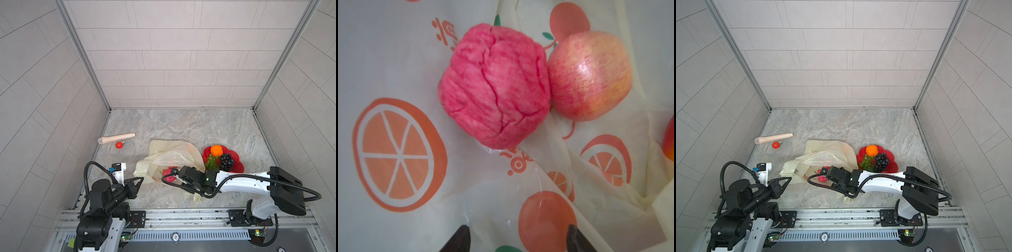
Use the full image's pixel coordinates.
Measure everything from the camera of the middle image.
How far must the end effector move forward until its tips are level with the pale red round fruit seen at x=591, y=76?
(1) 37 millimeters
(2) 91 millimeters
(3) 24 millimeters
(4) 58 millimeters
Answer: 4
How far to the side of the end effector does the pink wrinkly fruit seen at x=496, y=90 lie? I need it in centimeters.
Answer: 1.2 centimeters to the left
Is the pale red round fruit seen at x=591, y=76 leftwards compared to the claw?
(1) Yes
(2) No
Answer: 2
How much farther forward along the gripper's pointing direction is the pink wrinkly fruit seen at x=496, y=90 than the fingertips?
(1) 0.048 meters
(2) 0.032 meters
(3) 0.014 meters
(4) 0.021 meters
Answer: 2
